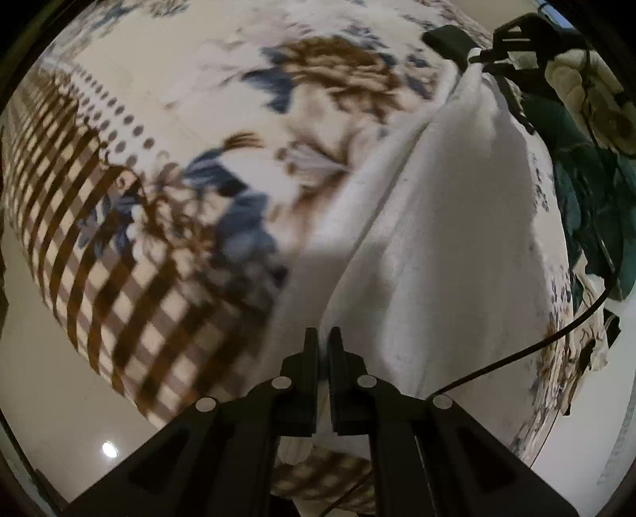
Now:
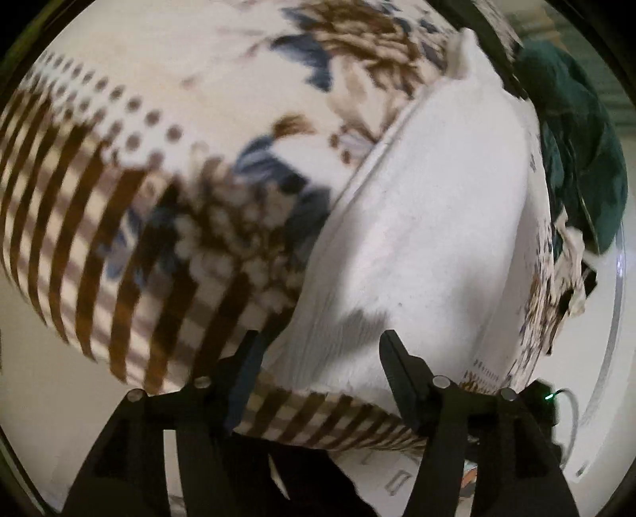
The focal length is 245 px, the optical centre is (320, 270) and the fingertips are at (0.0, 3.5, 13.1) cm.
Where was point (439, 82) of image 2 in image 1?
[423, 110]
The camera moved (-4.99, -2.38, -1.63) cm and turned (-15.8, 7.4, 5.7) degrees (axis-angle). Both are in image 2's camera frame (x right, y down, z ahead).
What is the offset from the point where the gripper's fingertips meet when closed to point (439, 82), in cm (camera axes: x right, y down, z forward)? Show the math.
Match in image 1: (423, 110)
Lens distortion: too large to triangulate
Estimated depth ≈ 14.0 cm
Right of the camera ≈ 10.0 cm
Down from the camera ≈ -15.7 cm
From the fingertips = (right, down, depth) - fingertips = (10.0, -15.7, 14.0) - (0.0, 3.5, 13.1) = (10.0, -19.2, 0.9) cm
Between the fingers? no
